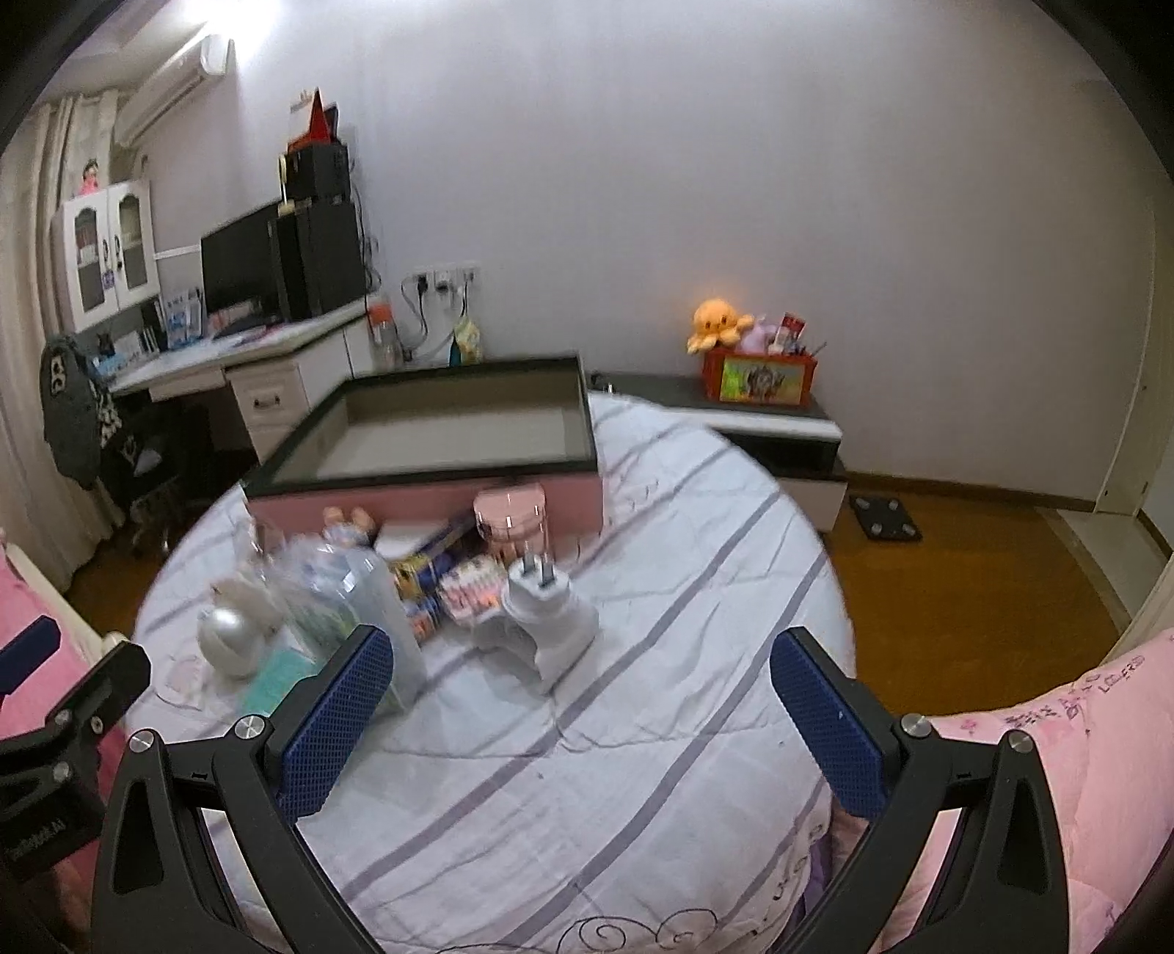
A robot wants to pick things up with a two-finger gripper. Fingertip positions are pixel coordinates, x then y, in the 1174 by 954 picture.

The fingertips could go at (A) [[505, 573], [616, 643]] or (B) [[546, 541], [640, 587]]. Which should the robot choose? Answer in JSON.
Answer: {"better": "A", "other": "misses"}

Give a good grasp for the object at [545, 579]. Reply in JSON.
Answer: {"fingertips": [[506, 644], [583, 589]]}

